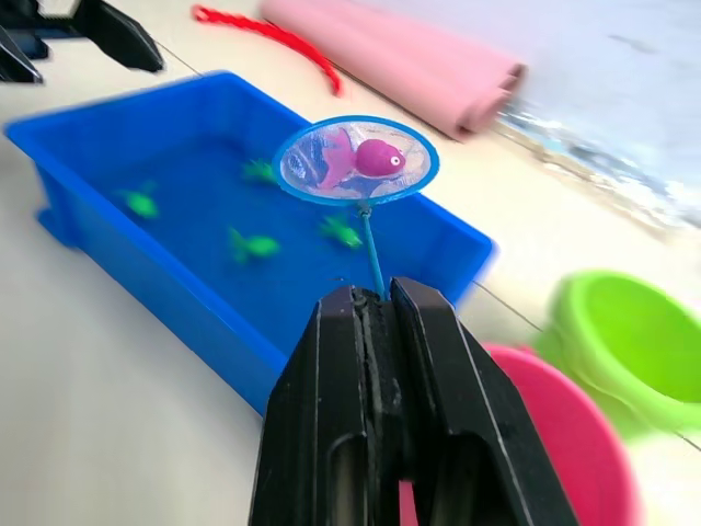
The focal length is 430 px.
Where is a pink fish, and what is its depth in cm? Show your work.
Location: (376, 159)
Edges: (324, 160), (395, 148)
Size in pixels = √((395 − 324)² + (160 − 148)²) = 72 px
True size ≈ 3.6 cm
Depth = focal length × true size ÷ size in pixels = 430 × 3.6 ÷ 72 = 21.5 cm
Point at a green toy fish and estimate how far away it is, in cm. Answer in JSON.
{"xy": [139, 202], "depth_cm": 31.9}
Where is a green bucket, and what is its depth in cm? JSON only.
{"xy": [636, 388], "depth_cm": 23.2}
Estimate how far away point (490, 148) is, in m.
0.574
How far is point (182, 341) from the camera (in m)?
0.270
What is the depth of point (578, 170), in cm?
58.2
